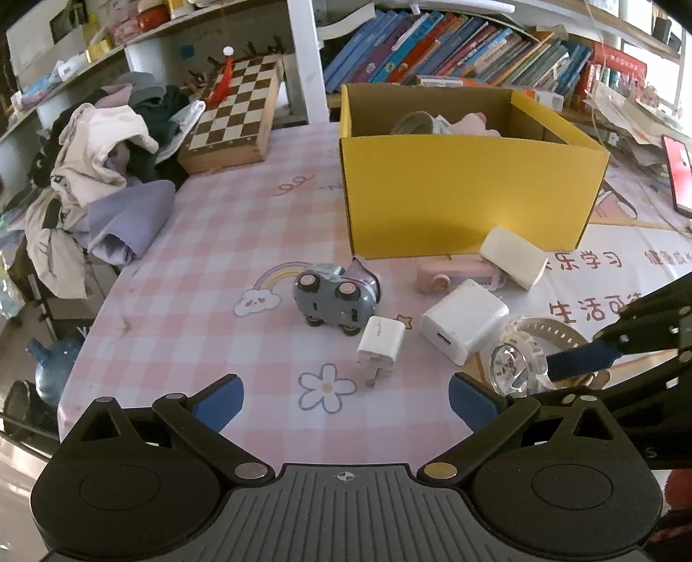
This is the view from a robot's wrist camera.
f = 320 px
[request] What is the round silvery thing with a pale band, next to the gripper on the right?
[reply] It is a wristwatch.
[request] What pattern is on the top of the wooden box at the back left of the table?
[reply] A brown and white checkerboard
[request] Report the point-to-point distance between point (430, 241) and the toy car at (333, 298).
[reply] Roughly 0.111m.
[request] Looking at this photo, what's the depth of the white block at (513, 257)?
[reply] Roughly 0.227m.
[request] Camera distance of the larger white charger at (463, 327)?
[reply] Roughly 0.204m.
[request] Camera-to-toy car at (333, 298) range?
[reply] Roughly 0.218m.
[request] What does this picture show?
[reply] A black robot gripper reaches over a cluttered table with a toy car, white chargers, a watch and a yellow box, with books and a pile of clothes behind.
